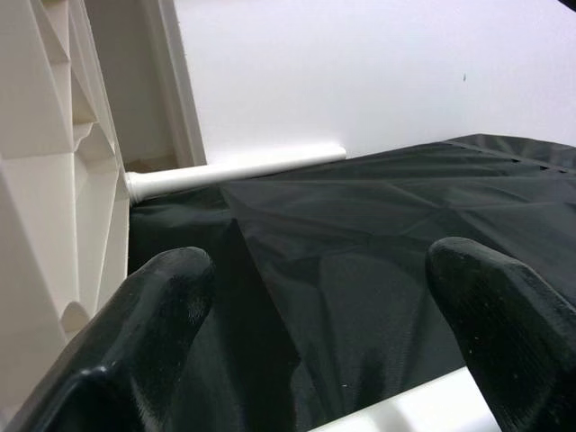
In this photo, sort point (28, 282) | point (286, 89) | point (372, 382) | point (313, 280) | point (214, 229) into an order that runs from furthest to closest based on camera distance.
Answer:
1. point (286, 89)
2. point (214, 229)
3. point (313, 280)
4. point (372, 382)
5. point (28, 282)

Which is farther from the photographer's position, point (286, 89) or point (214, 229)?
point (286, 89)

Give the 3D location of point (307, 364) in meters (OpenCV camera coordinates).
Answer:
(0.010, 0.093, 0.227)

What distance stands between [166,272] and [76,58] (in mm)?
326

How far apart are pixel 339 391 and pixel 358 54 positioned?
59.1 centimetres

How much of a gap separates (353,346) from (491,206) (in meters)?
0.280

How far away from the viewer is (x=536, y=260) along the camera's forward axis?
313 millimetres

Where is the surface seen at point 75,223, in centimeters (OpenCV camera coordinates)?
(-11.5, 0.5, 19.5)

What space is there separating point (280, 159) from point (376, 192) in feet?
0.743

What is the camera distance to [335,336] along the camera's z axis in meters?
0.246

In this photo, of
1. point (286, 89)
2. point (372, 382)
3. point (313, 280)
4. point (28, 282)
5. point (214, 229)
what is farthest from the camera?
point (286, 89)

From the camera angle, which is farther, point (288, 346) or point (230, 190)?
point (230, 190)

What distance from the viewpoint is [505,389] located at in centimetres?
7.0

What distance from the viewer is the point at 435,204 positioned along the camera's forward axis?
0.437 meters

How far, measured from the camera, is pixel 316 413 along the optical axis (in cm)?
19.7

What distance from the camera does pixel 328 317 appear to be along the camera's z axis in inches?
10.41

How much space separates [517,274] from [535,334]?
0.045 feet

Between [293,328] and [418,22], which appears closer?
[293,328]

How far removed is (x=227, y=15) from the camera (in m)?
0.566

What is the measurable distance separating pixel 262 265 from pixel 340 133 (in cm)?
42.6

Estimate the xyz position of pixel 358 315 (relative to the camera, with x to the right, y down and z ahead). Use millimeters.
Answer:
(48, 73, 263)

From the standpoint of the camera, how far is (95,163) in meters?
0.448

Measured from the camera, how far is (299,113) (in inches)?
25.87
